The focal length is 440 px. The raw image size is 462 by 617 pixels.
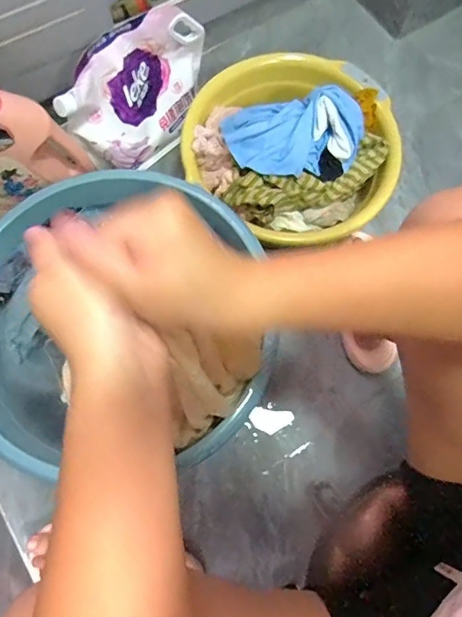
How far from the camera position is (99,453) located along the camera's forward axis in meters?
0.22

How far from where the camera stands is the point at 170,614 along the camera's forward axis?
218mm

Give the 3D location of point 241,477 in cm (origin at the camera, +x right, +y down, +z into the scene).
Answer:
(1.8, 28.9, 75.4)

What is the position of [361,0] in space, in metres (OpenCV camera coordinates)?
(0.317, -0.746, 1.052)

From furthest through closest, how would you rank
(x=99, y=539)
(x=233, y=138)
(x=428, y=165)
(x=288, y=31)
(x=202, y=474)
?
(x=288, y=31)
(x=428, y=165)
(x=202, y=474)
(x=233, y=138)
(x=99, y=539)

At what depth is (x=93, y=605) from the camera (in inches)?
8.07

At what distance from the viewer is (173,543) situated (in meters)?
0.24

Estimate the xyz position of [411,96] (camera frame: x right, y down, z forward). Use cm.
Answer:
(46.2, -54.3, 111.4)

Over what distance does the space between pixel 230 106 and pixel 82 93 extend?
25.9 cm

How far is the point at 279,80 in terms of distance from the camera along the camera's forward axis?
80.8cm

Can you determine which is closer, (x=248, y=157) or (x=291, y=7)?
(x=248, y=157)

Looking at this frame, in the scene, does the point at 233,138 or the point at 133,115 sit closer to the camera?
the point at 233,138

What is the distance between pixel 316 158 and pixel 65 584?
671 millimetres

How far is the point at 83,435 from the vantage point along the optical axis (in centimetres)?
22.3

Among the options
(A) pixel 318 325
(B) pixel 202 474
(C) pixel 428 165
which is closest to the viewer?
(A) pixel 318 325

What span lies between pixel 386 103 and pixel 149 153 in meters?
0.45

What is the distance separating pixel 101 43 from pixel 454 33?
90.9 cm

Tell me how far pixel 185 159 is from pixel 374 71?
69.2 cm

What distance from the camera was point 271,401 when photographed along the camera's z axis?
0.76 m

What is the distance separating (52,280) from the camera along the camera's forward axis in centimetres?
24.0

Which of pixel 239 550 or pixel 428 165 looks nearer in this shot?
pixel 239 550

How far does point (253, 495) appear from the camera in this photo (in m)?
0.75

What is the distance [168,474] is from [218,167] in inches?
24.01
